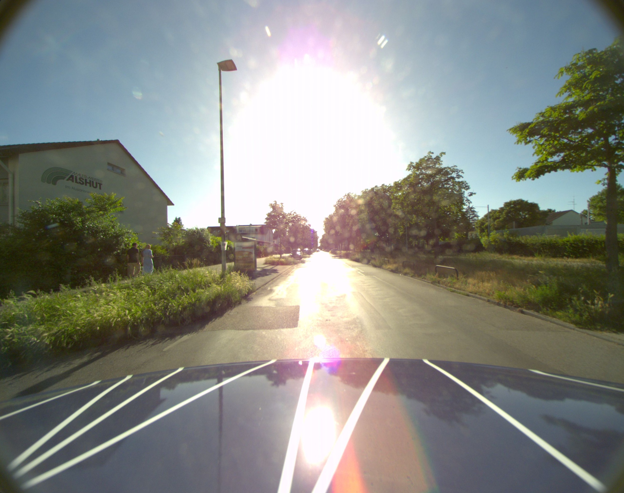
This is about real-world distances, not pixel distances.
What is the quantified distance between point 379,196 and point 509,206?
103ft

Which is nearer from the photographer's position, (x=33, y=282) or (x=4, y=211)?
(x=33, y=282)

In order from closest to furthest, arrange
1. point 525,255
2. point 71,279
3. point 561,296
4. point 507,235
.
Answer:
point 561,296
point 71,279
point 525,255
point 507,235

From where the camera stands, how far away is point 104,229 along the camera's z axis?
944 centimetres

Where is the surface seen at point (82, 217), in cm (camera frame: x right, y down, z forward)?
(-965, -134, 917)

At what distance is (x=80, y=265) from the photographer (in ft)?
28.2

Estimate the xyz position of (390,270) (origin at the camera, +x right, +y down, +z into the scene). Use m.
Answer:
(5.18, 1.46, 14.68)

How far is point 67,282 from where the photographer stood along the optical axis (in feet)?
26.7

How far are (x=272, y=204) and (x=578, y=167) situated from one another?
20392mm

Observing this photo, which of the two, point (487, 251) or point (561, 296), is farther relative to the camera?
point (487, 251)

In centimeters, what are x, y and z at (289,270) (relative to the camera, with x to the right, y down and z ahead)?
(-182, 167, 1686)

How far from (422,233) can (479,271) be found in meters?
25.8

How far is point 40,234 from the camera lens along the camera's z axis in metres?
7.81

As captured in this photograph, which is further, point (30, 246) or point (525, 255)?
point (525, 255)

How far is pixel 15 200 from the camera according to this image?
416 inches

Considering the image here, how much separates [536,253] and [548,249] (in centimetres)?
90

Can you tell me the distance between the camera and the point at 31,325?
378 centimetres

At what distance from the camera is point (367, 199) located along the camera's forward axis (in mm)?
23468

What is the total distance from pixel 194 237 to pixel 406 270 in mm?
15770

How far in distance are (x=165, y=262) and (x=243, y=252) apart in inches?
201

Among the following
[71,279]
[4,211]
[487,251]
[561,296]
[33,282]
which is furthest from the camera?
[487,251]

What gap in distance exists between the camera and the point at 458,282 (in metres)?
8.13

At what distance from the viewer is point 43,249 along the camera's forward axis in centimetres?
774
